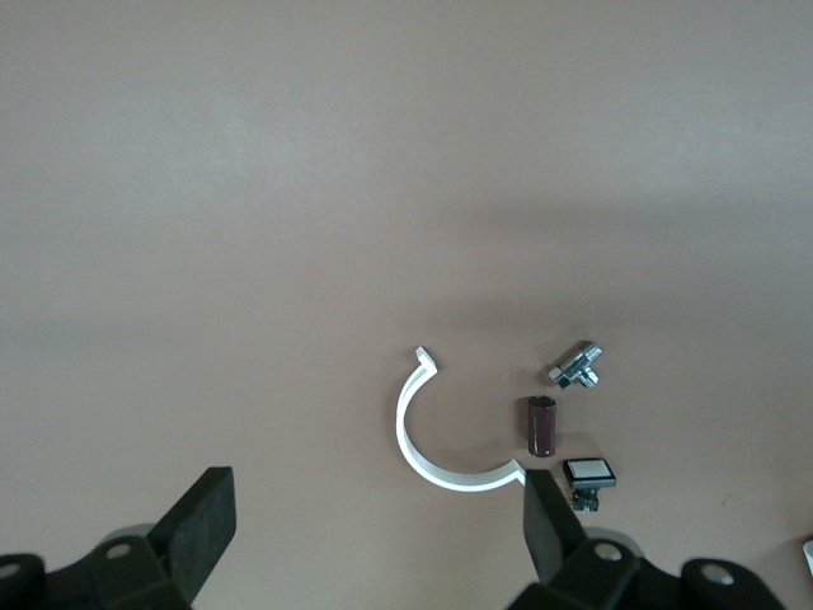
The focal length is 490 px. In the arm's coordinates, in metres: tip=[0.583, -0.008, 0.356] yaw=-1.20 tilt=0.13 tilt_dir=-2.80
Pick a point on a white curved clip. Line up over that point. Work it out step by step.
White curved clip: pixel (498, 477)
Going straight down, the gripper lands at: (401, 296)
Offset right in the picture ≈ 0.104 m
Offset up in the picture ≈ -0.208 m
Picture right, in the arm's axes = (cos(yaw), sin(yaw)) = (cos(-1.20), sin(-1.20)) = (0.362, -0.932)
Picture up, in the arm's axes = (-sin(yaw), cos(yaw)) = (0.932, 0.362)
Move = offset right × picture right + offset up × picture up = 0.104 × (0.362, -0.932) + (-0.208) × (0.932, 0.362) = (-0.156, -0.172) m
New position = tip + move = (0.583, -0.008) + (-0.156, -0.172) = (0.427, -0.180) m
Length of the move = √((-0.156)² + (-0.172)²) = 0.232 m
Lined up to begin with (within 0.02 m)? 0.232 ≥ 0.02, so no
